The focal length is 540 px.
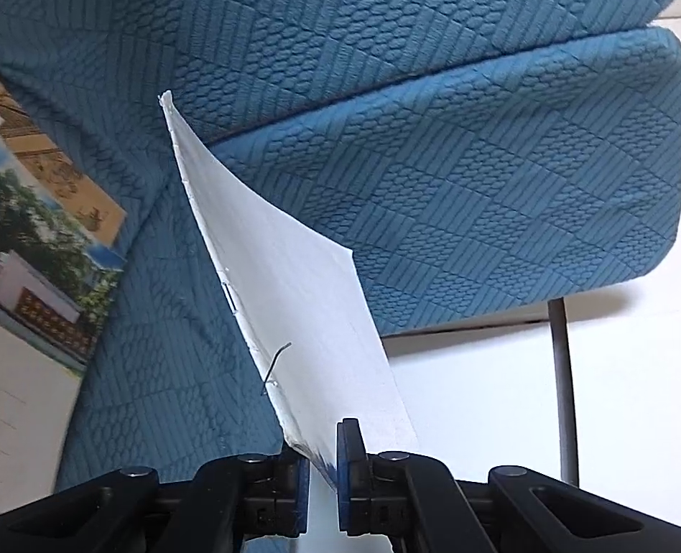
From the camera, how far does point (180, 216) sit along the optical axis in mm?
513

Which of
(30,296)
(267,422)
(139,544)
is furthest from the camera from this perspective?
(267,422)

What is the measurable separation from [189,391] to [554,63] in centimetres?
44.7

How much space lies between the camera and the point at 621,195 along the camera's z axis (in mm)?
556

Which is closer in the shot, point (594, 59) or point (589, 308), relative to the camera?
point (594, 59)

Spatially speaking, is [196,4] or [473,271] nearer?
[196,4]

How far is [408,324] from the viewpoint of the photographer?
729mm

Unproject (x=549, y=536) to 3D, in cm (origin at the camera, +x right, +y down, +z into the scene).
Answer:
(3.1, 3.8, 6.8)

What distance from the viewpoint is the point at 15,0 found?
337mm

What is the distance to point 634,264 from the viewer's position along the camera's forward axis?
646 mm

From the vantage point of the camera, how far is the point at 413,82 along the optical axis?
45.8 cm

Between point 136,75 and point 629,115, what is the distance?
47.8 cm

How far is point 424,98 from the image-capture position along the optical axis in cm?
45.7

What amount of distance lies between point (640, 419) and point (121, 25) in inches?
30.55

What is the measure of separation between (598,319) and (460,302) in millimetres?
253

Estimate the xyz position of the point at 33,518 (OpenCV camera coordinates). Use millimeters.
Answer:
(-49, 38, 69)

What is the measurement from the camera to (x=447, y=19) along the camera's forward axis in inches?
16.28

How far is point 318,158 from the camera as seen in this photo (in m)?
0.513

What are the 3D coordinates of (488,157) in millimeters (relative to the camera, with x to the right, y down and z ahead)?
(149, -120, 519)

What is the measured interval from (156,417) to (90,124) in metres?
0.253

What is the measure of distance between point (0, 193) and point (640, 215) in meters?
0.649

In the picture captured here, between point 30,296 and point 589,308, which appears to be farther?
point 589,308

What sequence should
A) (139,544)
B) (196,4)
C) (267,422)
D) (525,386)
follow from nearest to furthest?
(139,544) < (196,4) < (267,422) < (525,386)
